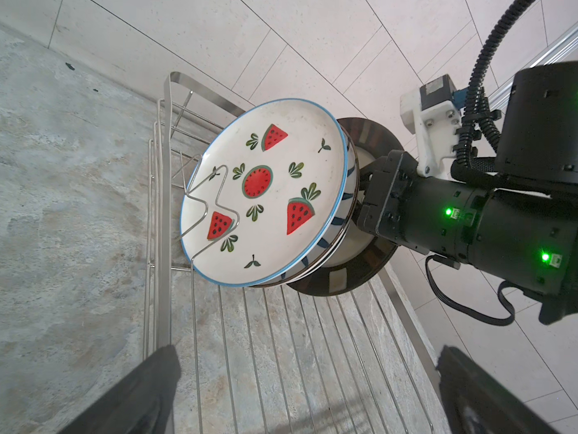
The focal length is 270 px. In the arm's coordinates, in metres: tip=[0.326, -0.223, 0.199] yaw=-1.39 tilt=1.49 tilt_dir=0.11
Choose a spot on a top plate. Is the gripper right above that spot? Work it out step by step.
Top plate: pixel (275, 162)
Where the gripper would land: below the image
Error right in the image ~ 0.001 m
Error up in the image ~ 0.232 m
Image right, in the arm's axes = (cos(yaw), sin(yaw)) = (cos(-1.39), sin(-1.39)) = (0.180, -0.984)
Image up, in the arm's axes = (-sin(yaw), cos(yaw)) = (0.984, 0.180)
Move = error right * image right + error up * image up = 0.001 * (0.180, -0.984) + 0.232 * (0.984, 0.180) = (0.228, 0.041) m
Target = tip + move = (0.326, -0.223) + (0.228, 0.041) = (0.554, -0.182) m
Length of the move = sqrt(0.228**2 + 0.041**2) = 0.232 m
Lined up (within 0.02 m)? 0.232 >= 0.02, so no
